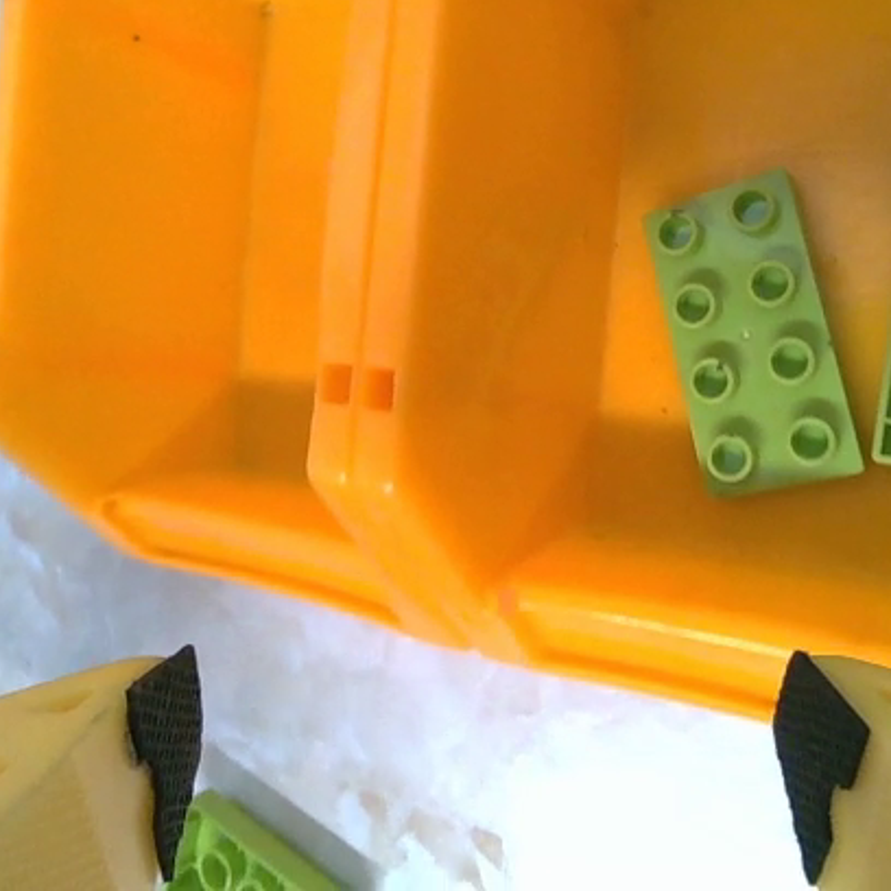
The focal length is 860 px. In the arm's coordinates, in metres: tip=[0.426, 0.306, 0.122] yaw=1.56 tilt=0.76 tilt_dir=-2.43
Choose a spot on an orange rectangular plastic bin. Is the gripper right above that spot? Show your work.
Orange rectangular plastic bin: pixel (809, 62)
Going straight down, the gripper lands at: (686, 608)
Gap right in the picture ≈ 0.018 m
Gap up in the picture ≈ 0.110 m
Picture right, in the arm's axes = (cos(yaw), sin(yaw)) = (cos(1.56), sin(1.56)) = (0.011, 1.000)
Picture up, in the arm's axes = (-sin(yaw), cos(yaw)) = (-1.000, 0.011)
Move = gap right · picture right + gap up · picture up = 0.018 · (0.011, 1.000) + 0.110 · (-1.000, 0.011) = (-0.110, 0.019) m
Goal = tip + move = (0.426, 0.306) + (-0.110, 0.019) = (0.316, 0.325) m
Length of the move = √((-0.110)² + 0.019²) = 0.112 m
Lined up (within 0.02 m)? 0.112 ≥ 0.02, so no
